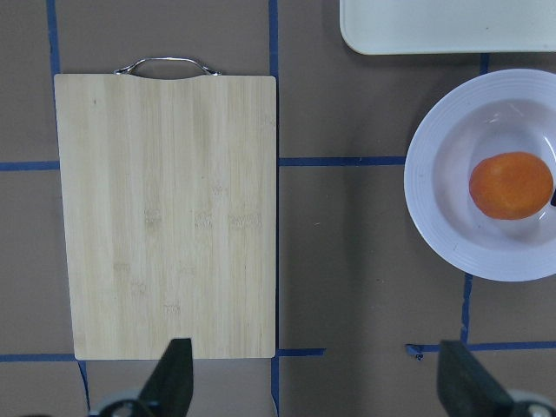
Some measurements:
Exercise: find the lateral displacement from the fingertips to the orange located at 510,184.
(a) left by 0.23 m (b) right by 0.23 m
(b) right by 0.23 m
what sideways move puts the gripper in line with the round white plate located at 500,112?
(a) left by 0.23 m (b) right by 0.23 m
(b) right by 0.23 m
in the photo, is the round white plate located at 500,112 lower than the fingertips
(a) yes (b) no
(b) no
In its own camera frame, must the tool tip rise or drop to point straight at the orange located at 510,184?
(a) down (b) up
(b) up
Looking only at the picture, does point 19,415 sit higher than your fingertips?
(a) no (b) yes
(a) no
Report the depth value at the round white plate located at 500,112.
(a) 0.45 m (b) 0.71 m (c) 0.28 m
(a) 0.45 m
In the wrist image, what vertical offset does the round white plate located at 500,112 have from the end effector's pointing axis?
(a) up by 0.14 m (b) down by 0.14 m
(a) up by 0.14 m
